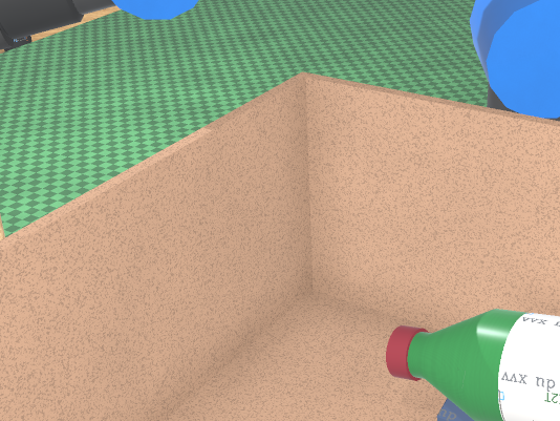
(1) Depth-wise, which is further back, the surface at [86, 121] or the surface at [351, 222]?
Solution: The surface at [86, 121] lies farther out.
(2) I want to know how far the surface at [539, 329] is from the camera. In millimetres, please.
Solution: Depth: 468 mm.
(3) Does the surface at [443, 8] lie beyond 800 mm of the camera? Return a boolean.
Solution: True
